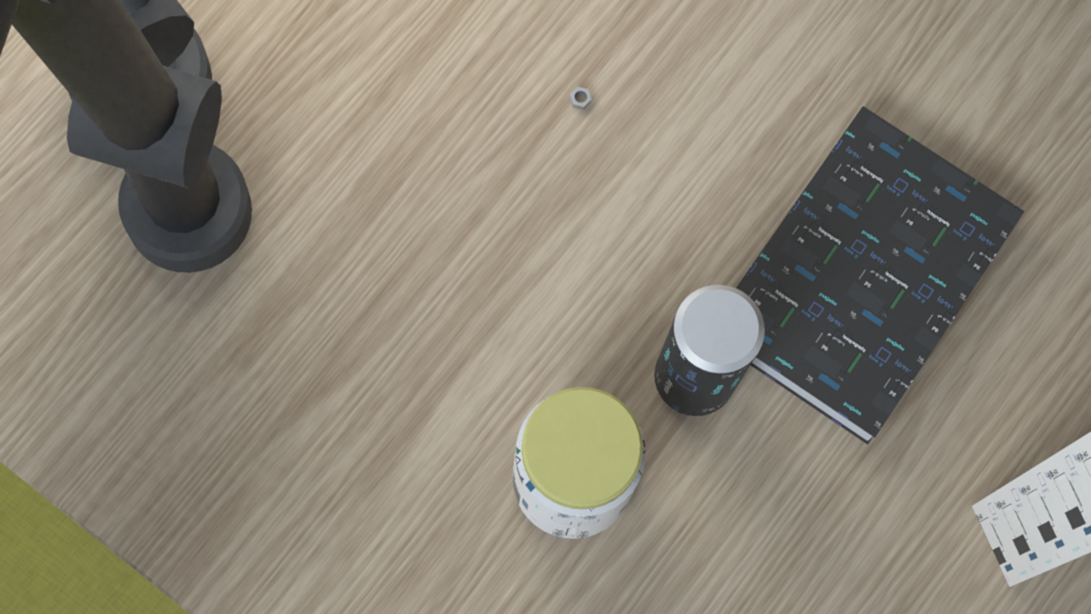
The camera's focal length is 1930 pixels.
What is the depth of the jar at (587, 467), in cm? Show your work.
Real size ≈ 7.5 cm
Opposite edges: (519, 433), (634, 490)
Size in the image = √((634 − 519)² + (490 − 433)²) = 128 px
Depth = focal length × real size ÷ size in the image = 1930 × 7.5 ÷ 128 = 113.1 cm
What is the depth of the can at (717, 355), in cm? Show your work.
Real size ≈ 5.0 cm
Opposite edges: (669, 331), (746, 370)
Size in the image = √((746 − 669)² + (370 − 331)²) = 86 px
Depth = focal length × real size ÷ size in the image = 1930 × 5.0 ÷ 86 = 112.2 cm
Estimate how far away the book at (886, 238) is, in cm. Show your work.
Real size ≈ 18.7 cm
Opposite edges: (787, 389), (941, 157)
Size in the image = √((941 − 787)² + (389 − 157)²) = 278 px
Depth = focal length × real size ÷ size in the image = 1930 × 18.7 ÷ 278 = 129.8 cm
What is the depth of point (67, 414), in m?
1.231
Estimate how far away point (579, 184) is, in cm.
128.4
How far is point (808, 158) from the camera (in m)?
1.295
